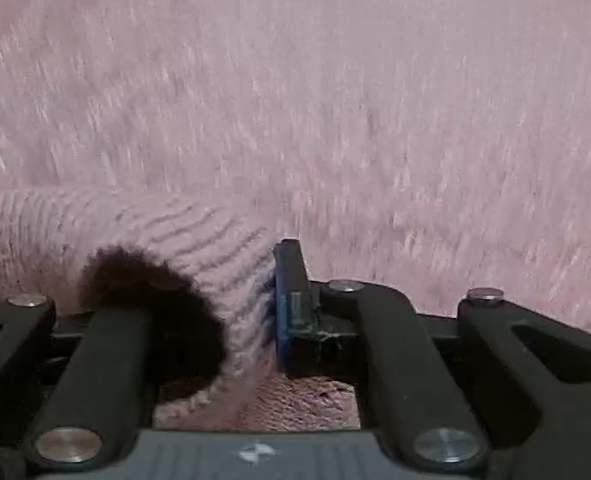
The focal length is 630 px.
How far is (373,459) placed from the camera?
61mm

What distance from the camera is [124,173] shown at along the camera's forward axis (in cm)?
38.8

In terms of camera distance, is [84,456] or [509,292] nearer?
[84,456]

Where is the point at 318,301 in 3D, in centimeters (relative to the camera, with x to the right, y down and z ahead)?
(0.4, 1.0, 10.4)

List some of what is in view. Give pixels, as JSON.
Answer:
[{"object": "sweater", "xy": [92, 228]}]

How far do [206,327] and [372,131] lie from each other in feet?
1.298

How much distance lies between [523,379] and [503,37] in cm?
74.8

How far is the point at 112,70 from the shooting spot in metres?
0.516

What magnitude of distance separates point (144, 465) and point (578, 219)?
40.5cm

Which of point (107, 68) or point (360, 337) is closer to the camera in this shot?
point (360, 337)

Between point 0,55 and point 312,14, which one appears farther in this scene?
point 312,14

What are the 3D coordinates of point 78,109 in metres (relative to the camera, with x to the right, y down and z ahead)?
(-0.162, -0.094, 0.449)

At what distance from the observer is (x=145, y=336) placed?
0.285 ft

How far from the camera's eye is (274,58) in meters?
0.579

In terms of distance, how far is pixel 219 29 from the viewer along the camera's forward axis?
63.2cm

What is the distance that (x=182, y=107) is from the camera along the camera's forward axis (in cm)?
47.4

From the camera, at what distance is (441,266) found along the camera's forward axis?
34.8 centimetres

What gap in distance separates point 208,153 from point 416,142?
0.159 m
